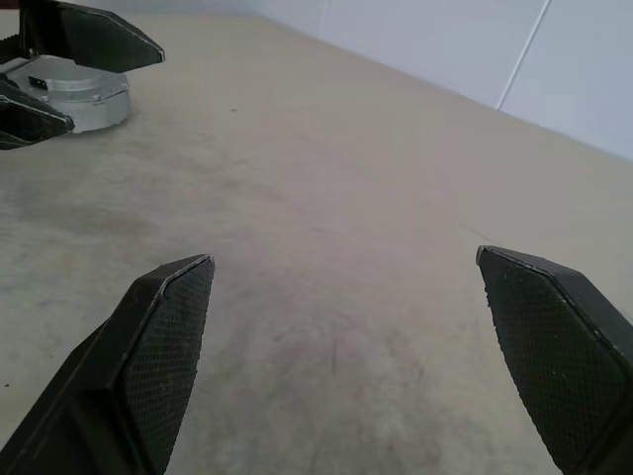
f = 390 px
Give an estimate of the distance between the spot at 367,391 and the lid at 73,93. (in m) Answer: Roughly 0.280 m.
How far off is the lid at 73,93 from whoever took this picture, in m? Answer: That's 0.276 m.
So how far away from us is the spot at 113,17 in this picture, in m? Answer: Somewhere near 0.177 m.
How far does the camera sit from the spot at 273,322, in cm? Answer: That's 19.5 cm.
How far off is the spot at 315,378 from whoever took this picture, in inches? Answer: About 6.8 in from the camera.
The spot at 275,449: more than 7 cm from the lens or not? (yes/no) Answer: yes
